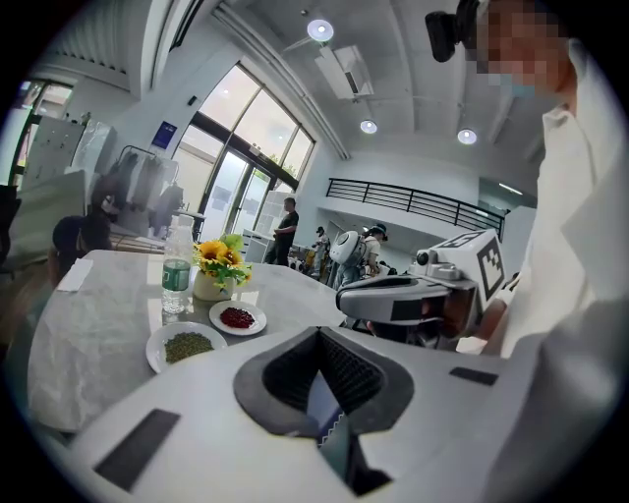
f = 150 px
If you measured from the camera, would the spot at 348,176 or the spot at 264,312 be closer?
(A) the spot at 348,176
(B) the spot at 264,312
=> B
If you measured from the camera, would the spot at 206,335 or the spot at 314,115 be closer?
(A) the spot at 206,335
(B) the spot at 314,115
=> A
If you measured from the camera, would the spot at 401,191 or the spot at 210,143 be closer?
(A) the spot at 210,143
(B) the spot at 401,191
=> A
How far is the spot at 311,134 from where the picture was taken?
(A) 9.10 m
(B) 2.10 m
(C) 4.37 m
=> C
